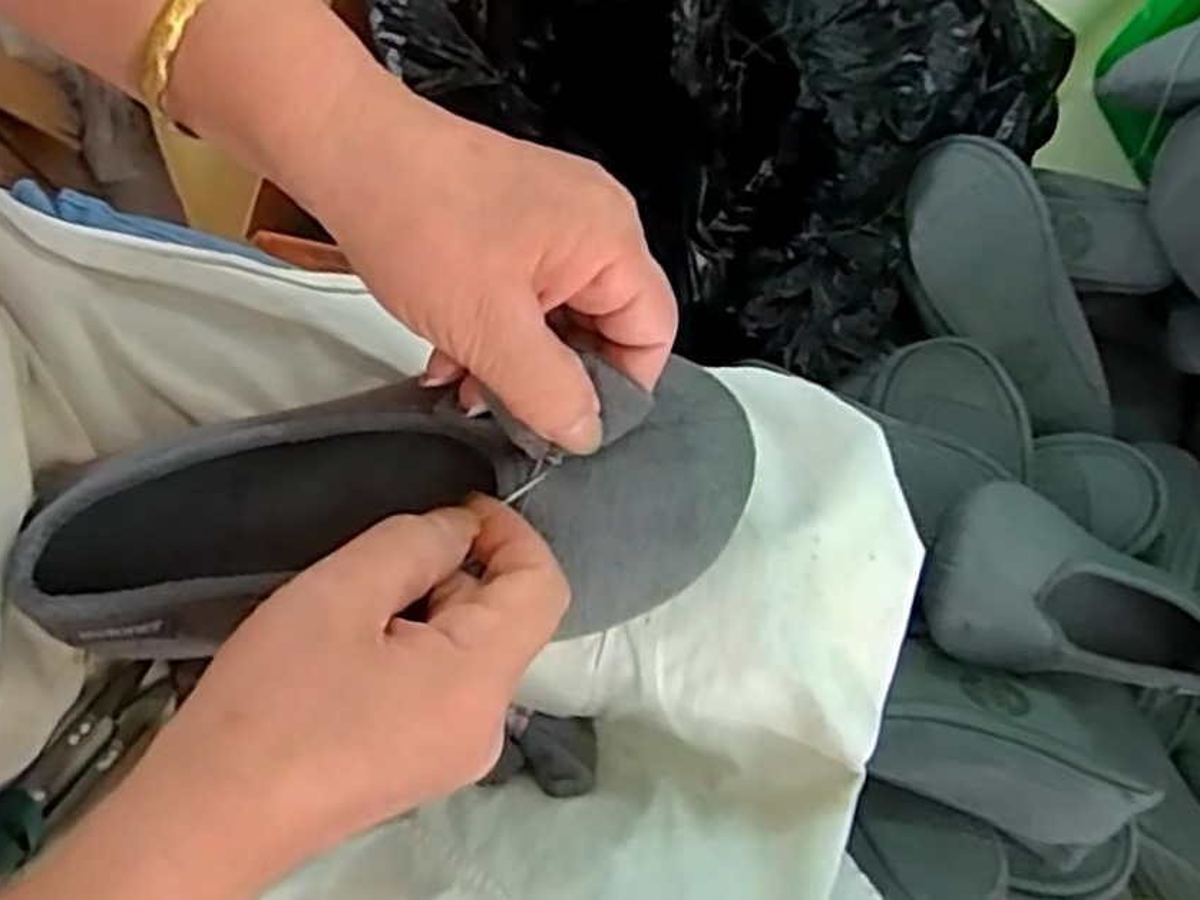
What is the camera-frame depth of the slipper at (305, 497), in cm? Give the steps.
Opposite edges: (10, 553), (754, 478)
Real span across the line of sight ~ 23.7 cm
Span in pixels = sqrt((754 - 10)**2 + (553 - 478)**2) = 748 px
Focal length ~ 1030 px
Depth = focal length * real span / span in pixels = 1030 * 23.7 / 748 = 32.6 cm
